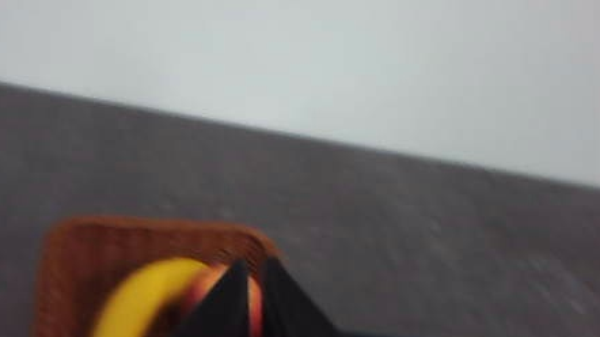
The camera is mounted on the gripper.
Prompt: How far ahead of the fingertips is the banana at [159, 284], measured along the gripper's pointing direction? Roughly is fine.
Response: 12 inches

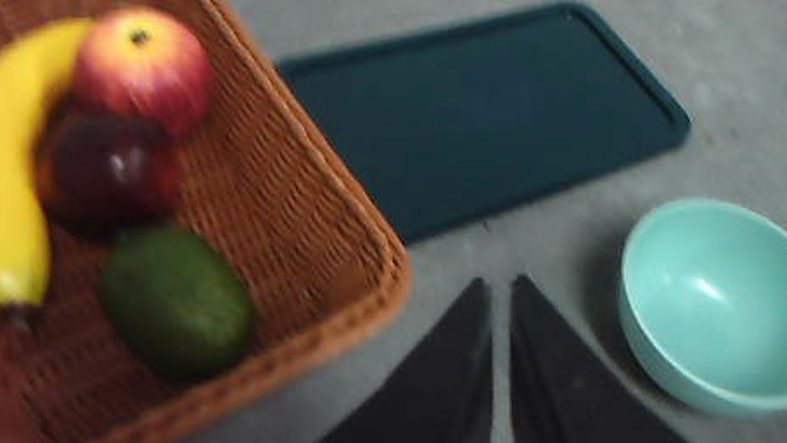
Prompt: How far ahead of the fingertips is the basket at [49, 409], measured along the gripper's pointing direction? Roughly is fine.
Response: 7 inches

